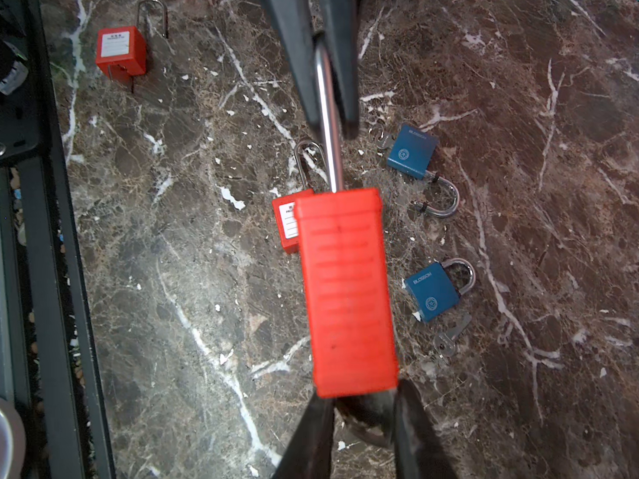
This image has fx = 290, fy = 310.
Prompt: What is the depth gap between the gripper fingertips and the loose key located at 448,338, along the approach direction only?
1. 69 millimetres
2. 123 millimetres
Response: 2

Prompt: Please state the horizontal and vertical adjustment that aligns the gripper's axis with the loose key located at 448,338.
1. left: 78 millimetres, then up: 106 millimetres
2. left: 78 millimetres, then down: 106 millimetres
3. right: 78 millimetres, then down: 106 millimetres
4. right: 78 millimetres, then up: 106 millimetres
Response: 3

